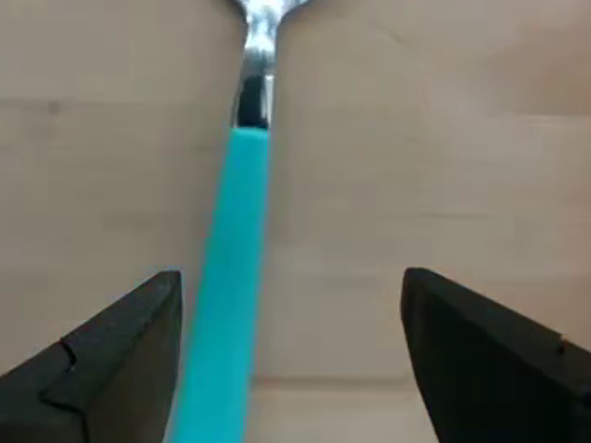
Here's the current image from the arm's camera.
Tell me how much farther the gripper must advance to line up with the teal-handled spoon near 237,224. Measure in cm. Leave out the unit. 3.7
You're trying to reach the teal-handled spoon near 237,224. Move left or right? left
